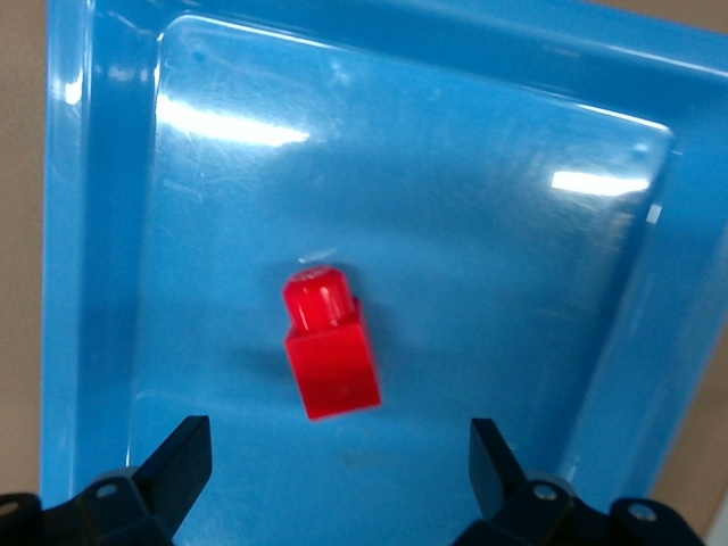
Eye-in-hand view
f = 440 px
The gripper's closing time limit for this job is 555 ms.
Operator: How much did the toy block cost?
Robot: The photo doesn't show what the block cost, so I can't tell.
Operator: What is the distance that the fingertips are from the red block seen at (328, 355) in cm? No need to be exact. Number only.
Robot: 3
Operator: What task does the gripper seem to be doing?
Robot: Picking up a block from a tray
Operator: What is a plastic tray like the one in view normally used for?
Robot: It is normally used for holding or carrying items.
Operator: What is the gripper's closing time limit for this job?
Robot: 555 ms
